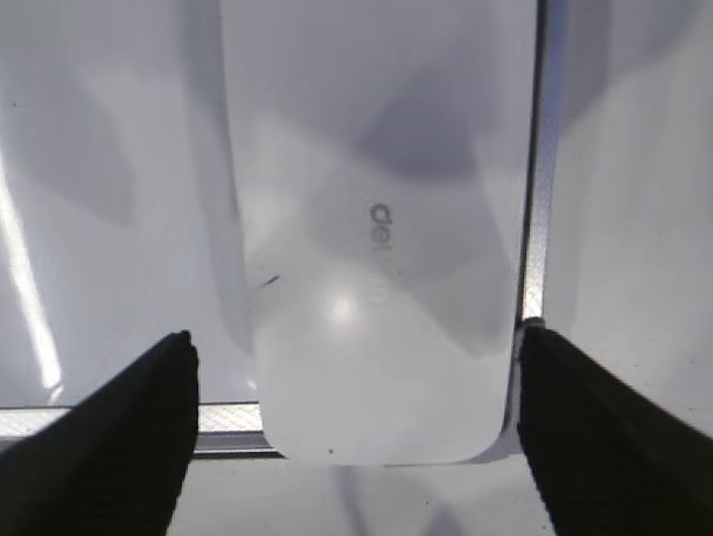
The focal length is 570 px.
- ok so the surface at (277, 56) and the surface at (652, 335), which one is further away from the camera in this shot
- the surface at (652, 335)
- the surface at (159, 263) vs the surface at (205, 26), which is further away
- the surface at (159, 263)
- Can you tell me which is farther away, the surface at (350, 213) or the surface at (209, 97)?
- the surface at (209, 97)
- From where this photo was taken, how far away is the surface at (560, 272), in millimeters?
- 173 mm
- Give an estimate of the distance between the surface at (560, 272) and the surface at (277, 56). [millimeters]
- 107 mm
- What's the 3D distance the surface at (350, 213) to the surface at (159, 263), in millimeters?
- 72 mm
